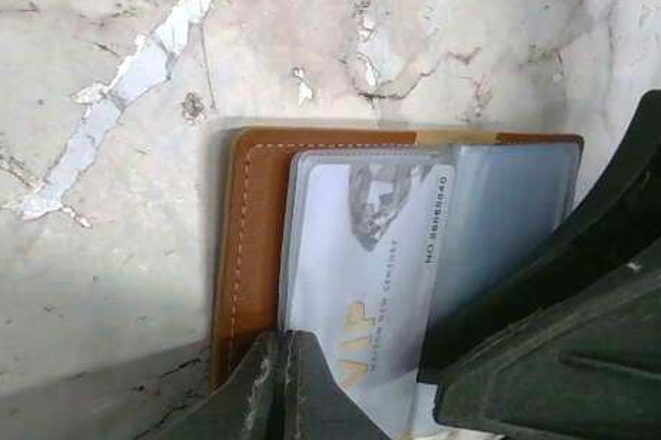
Operator: Is it a move to the right to line the TCP up with the silvery-white card?
Robot: Yes.
Operator: How far laterally do the gripper fingers have to travel to be aligned with the brown card holder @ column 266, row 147 (millimeters)?
Robot: Left 3 millimeters.
Operator: Please estimate how far the brown card holder lies ahead of the gripper tips along its pointing axis. Give it in millimeters.
Robot: 24 millimeters.
